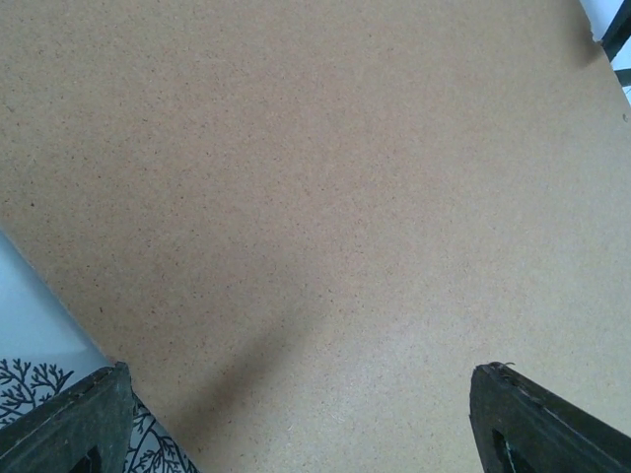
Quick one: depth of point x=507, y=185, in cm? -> It's 19.1 cm away.
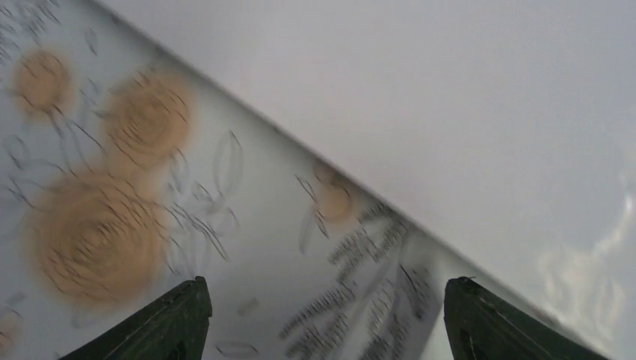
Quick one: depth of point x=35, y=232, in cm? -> It's 10.4 cm away.
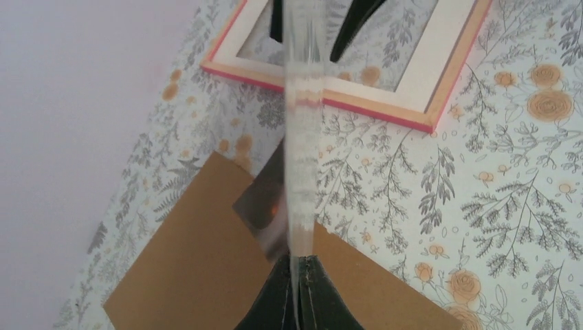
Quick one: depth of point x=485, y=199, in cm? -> It's 32.1 cm away.
